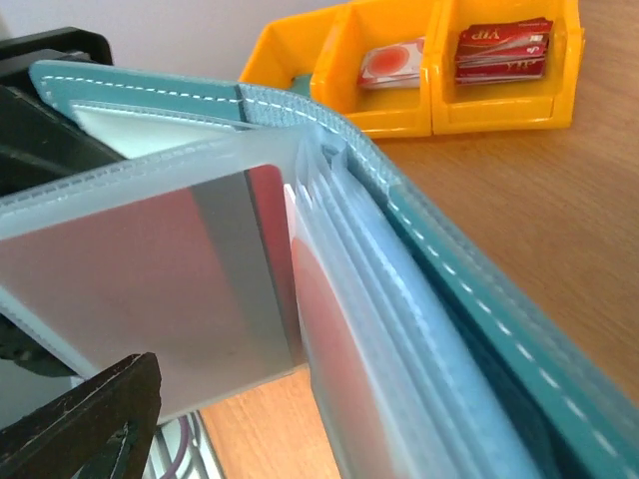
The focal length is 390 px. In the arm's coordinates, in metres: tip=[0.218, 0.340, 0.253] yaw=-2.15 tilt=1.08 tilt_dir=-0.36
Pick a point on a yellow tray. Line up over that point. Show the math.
Yellow tray: at (529, 107)
Where the gripper would land: (445, 454)
Offset right in the image ≈ 0.125 m
Offset up in the image ≈ 0.267 m
Image right, in the arm's axes = (cos(yaw), sin(yaw)) = (cos(-2.15), sin(-2.15)) = (-0.547, -0.837)
Image up, in the arm's axes = (-sin(yaw), cos(yaw)) = (0.837, -0.547)
Move = offset right · image right + offset up · image up = 0.125 · (-0.547, -0.837) + 0.267 · (0.837, -0.547) = (0.155, -0.251) m
New position = tip + move = (0.218, 0.340) + (0.155, -0.251) = (0.373, 0.089) m
Length of the move = √(0.155² + (-0.251)²) = 0.295 m
Lined up already (within 0.02 m)? 0.295 ≥ 0.02, so no
